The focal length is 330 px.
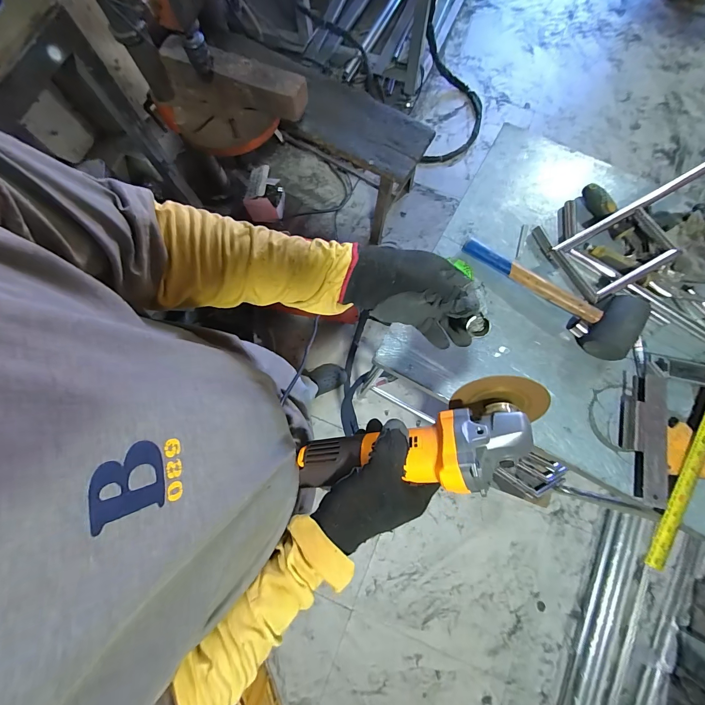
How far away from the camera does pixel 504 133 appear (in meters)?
0.672

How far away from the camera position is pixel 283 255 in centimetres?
35.5

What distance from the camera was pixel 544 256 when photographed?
608 mm

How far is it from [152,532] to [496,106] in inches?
90.18

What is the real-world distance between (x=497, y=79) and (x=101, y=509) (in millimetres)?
2426

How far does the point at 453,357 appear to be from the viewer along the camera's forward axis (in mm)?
578

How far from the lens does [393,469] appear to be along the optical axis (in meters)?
0.322

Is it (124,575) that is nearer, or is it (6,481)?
(6,481)

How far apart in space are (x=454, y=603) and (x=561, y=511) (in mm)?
558

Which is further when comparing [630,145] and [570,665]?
[630,145]

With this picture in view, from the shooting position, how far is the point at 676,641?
122.2 centimetres

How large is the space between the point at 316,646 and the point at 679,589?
4.610 feet

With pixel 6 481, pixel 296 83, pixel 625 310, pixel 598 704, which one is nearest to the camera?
pixel 6 481

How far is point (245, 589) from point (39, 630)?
0.702 feet

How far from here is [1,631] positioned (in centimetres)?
12.3

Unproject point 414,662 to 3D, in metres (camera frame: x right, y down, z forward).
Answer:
(0.233, 1.160, 1.246)

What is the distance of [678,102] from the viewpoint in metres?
1.727

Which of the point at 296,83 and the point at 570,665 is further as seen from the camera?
the point at 570,665

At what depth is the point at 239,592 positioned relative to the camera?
308 millimetres

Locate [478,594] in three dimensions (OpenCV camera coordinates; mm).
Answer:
(484, 927, 1275)

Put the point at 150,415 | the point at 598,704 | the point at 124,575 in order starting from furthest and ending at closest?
the point at 598,704
the point at 150,415
the point at 124,575

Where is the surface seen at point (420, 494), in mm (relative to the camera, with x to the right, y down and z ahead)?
(71, 148, 347)

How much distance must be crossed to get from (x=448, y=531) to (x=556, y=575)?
1.474 feet
